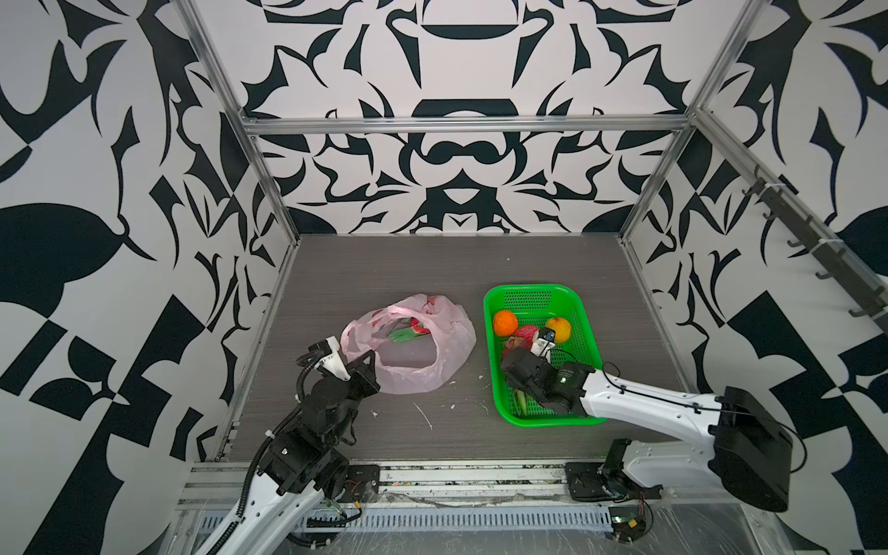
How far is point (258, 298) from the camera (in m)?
1.077
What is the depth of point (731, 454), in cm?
40.9
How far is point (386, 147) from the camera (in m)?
1.035
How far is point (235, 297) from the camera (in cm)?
95.9
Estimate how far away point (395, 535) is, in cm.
69.7
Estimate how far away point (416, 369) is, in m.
0.766
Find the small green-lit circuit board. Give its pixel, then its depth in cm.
(629, 524), 71.3 cm
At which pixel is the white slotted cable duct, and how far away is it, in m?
(552, 518), 0.716 m
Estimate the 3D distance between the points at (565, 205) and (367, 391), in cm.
89.7
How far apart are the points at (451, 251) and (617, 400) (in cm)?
79.5
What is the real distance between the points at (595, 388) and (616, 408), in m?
0.038
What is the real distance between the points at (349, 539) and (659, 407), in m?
0.628
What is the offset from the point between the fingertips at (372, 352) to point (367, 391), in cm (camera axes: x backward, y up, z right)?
8.8, -5.6, 0.9
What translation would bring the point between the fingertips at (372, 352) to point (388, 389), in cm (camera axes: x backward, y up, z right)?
-6.7, -10.4, 2.6
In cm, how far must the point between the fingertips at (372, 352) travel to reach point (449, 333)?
18.8
